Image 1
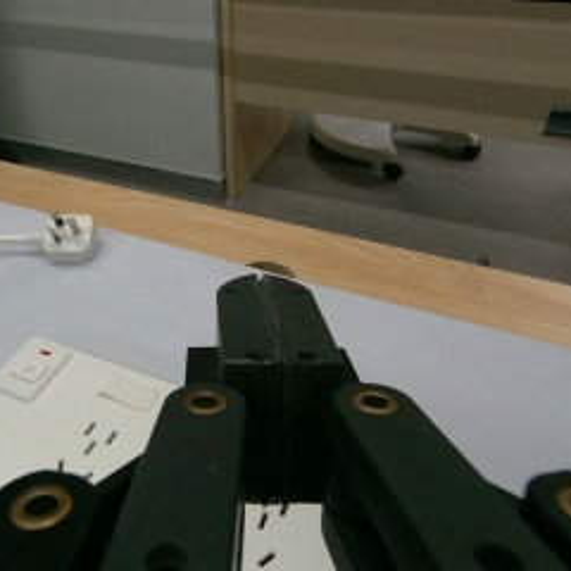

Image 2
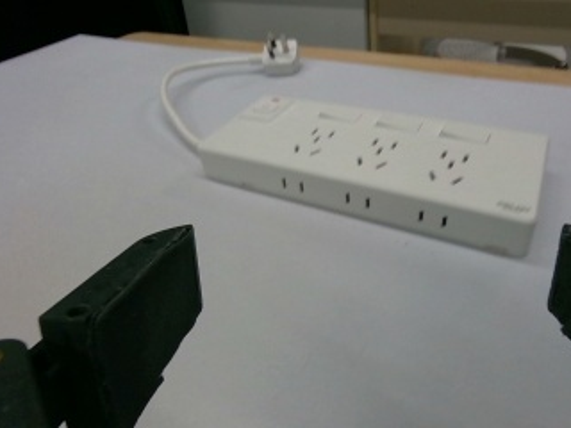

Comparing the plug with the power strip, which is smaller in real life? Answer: The plug.
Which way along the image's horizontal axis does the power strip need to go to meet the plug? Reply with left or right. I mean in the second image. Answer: Left.
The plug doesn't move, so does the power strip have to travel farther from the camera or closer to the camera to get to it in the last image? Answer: Farther.
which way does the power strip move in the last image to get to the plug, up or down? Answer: Up.
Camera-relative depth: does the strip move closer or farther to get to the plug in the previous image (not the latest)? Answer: Farther.
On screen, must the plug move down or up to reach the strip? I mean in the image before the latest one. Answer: Down.
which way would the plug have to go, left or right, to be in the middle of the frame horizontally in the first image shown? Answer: Right.
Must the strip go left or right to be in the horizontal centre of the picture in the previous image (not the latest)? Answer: Right.
